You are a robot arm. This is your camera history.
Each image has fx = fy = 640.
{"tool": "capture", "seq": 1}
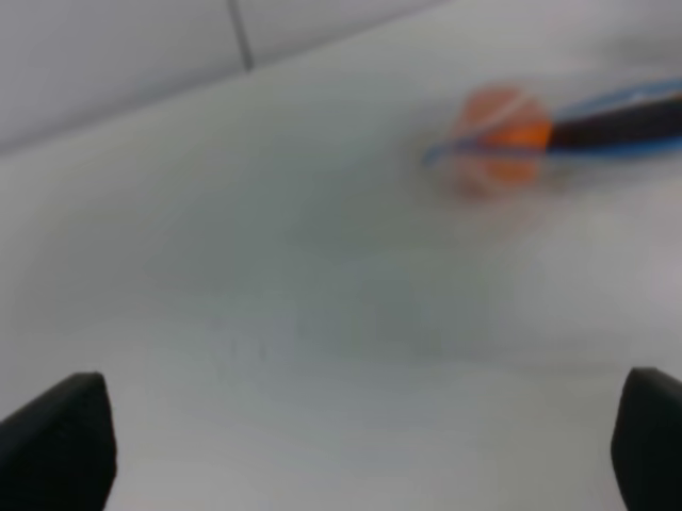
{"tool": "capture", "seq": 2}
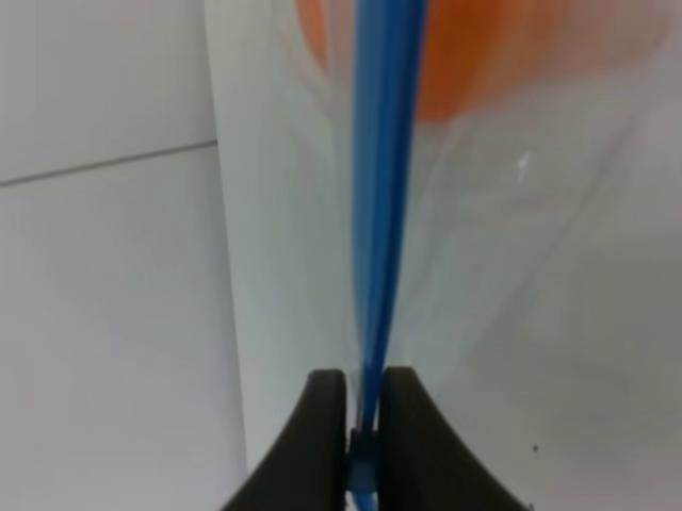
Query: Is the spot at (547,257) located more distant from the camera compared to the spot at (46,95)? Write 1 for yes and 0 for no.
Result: 0
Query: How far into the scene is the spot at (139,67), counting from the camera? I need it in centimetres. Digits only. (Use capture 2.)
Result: 42.1
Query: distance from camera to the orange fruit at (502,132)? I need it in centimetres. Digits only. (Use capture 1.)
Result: 55.1
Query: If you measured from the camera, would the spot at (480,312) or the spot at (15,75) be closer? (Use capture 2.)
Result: spot at (480,312)
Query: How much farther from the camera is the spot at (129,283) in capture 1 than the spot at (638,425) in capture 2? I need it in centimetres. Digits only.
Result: 26.4
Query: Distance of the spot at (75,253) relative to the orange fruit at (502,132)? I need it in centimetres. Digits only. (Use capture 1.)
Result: 36.9
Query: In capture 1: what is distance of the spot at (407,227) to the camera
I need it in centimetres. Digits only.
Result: 51.6
